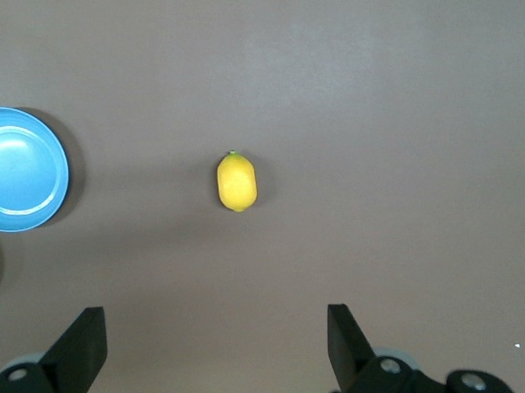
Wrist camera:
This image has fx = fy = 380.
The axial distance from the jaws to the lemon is 387 millimeters.
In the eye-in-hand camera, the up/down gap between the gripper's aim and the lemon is 14 millimeters up.
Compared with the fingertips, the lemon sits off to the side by 3 millimeters to the right.
